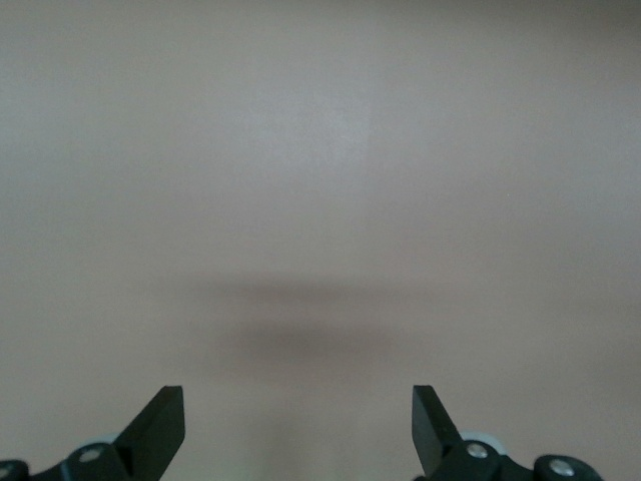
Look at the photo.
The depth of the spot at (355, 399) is 64 cm.
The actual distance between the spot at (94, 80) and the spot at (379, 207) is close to 47 cm.
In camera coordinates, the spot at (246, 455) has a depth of 65 cm.
